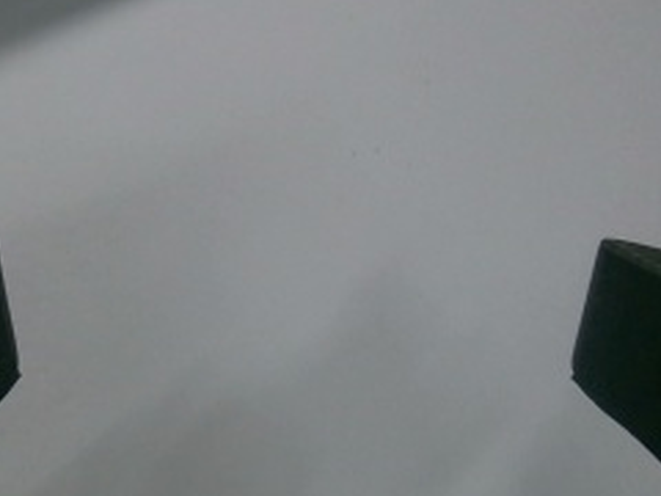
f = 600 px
distance from camera to the point at (549, 425)?
15.0cm
How far away does the point at (199, 183) sit from the point where this was shot?
17.0cm
Identify whichever of the point at (185, 139) and the point at (45, 268) lies farther from the camera.
The point at (185, 139)
What depth would a depth sensor at the camera report for the point at (386, 208)?
17.8cm
How far is the point at (282, 111) from me, looking through this camera?
19.3cm
Distance of the point at (61, 447) from the lens?
12.3cm
